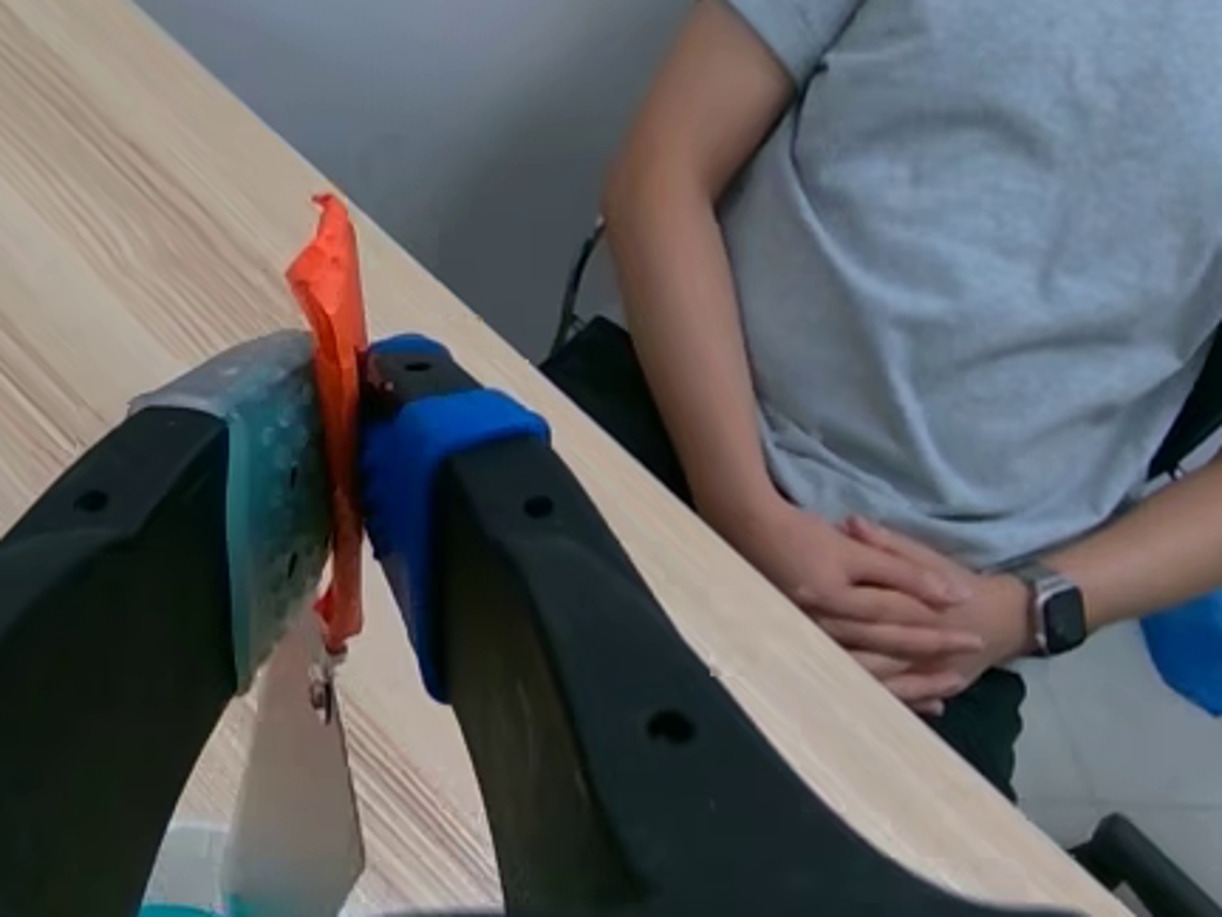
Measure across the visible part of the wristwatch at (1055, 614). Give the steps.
True size: about 6.1 cm
Edge pixels: (1039, 559), (1066, 652)
Apparent size = sqrt((1066 - 1039)^2 + (652 - 559)^2) = 97 px
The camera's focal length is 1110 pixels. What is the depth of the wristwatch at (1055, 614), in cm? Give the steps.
Distance = focal length * true size / apparent size = 1110 * 6.1 / 97 = 69.8 cm
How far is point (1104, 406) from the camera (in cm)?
75.0
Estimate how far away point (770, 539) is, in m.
0.703
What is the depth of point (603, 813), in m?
0.061
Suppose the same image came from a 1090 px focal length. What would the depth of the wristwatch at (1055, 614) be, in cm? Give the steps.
Distance = focal length * true size / apparent size = 1090 * 6.1 / 97 = 68.5 cm
